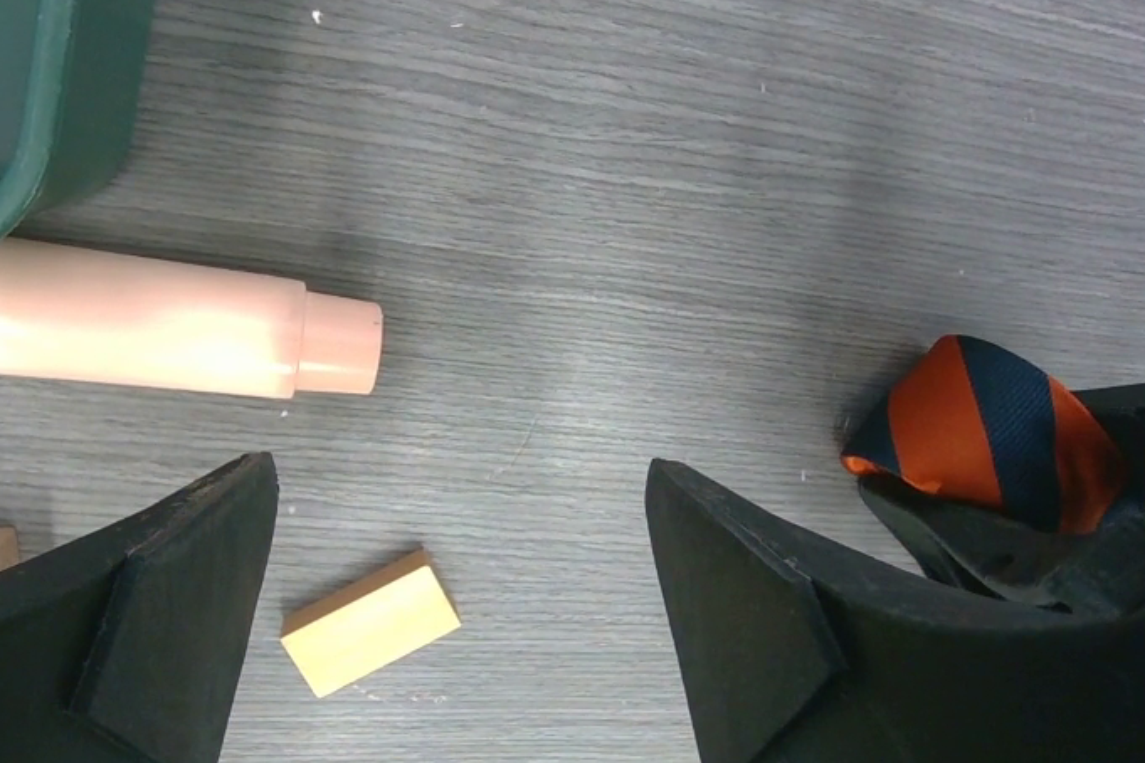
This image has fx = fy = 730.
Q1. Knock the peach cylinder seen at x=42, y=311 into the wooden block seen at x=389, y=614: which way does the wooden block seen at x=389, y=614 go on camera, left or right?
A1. right

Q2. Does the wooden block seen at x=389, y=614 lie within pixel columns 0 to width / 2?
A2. yes

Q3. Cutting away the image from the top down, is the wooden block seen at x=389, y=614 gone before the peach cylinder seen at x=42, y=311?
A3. no

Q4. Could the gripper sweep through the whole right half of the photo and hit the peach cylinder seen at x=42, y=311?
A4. no

